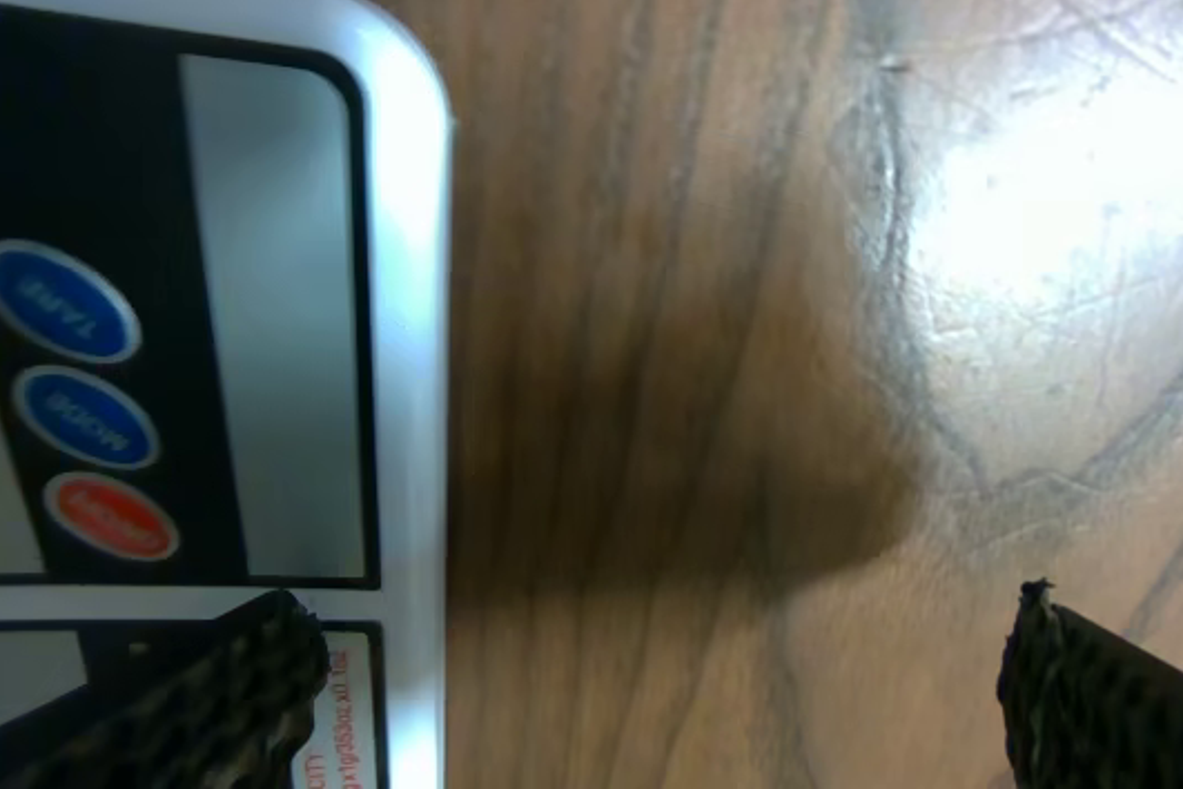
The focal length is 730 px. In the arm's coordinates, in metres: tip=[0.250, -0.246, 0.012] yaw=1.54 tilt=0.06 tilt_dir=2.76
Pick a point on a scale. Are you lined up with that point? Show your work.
Scale: pixel (203, 128)
Spot straight below the gripper: (662, 543)
Offset right in the image ≈ -0.047 m
Offset up in the image ≈ 0.065 m
Image right, in the arm's axes = (cos(yaw), sin(yaw)) = (cos(1.54), sin(1.54)) = (0.031, 1.000)
Image up, in the arm's axes = (-sin(yaw), cos(yaw)) = (-1.000, 0.031)
Move = offset right × image right + offset up × image up = -0.047 × (0.031, 1.000) + 0.065 × (-1.000, 0.031) = (-0.066, -0.045) m
Goal = tip + move = (0.250, -0.246) + (-0.066, -0.045) = (0.184, -0.291) m
Length of the move = √((-0.066)² + (-0.045)²) = 0.080 m
Lined up (within 0.02 m)? 0.080 ≥ 0.02, so no
